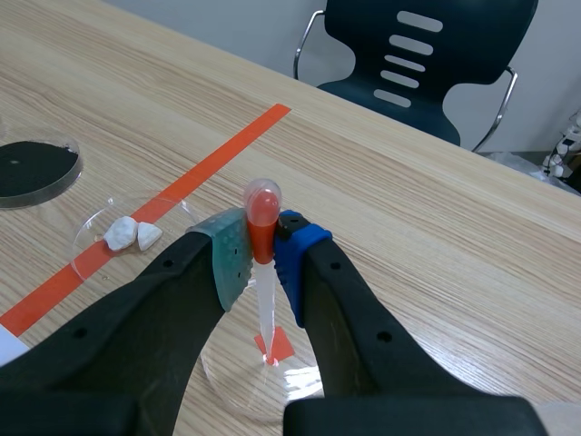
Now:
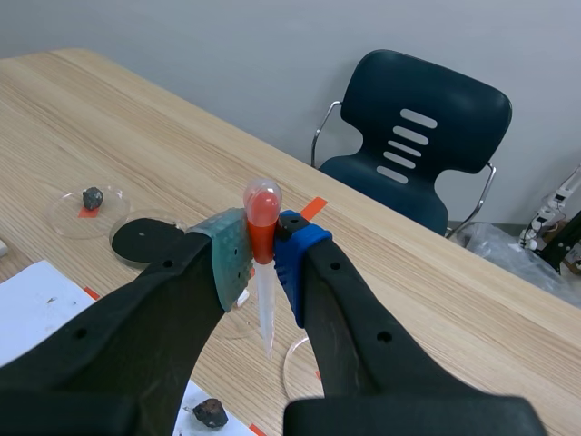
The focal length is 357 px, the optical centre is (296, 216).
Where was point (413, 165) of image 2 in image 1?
[416, 84]
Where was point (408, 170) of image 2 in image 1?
[411, 90]
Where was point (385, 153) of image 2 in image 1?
[382, 73]
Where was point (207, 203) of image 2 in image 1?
[121, 120]
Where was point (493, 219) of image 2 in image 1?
[511, 147]
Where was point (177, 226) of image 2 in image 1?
[70, 149]
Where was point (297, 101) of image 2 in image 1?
[274, 18]
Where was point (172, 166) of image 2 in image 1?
[78, 78]
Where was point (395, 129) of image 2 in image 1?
[392, 39]
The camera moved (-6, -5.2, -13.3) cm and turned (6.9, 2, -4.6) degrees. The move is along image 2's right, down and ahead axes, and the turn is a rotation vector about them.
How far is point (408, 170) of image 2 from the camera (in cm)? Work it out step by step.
Match in image 1: (411, 90)
Lens distortion: small
Without the rotation = (411, 90) rotated by (-6.9, -2, 4.6) degrees = (402, 146)
Parallax in y = 146 − 170 = -24 px
Pixels from centre = 146 − 216 = -70 px
Depth = (focal length × move down − pixels from centre × move ahead) / parallax = (357 × (-5.2) − (-70) × (-13.3)) / (-24) = (-1856.4 − 931) / (-24) = -2787.4 / (-24) = 116.1 cm
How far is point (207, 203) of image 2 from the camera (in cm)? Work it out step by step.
Match in image 1: (121, 120)
Lens distortion: small
Without the rotation = (121, 120) rotated by (-6.9, -2, 4.6) degrees = (117, 150)
Parallax in x = 117 − 207 = -90 px
Pixels from centre = 117 − 296 = -179 px
Depth = (focal length × move right − pixels from centre × move ahead) / parallax = (357 × (-6) − (-179) × (-13.3)) / (-90) = (-2142 − 2380.7) / (-90) = -4522.7 / (-90) = 50.3 cm
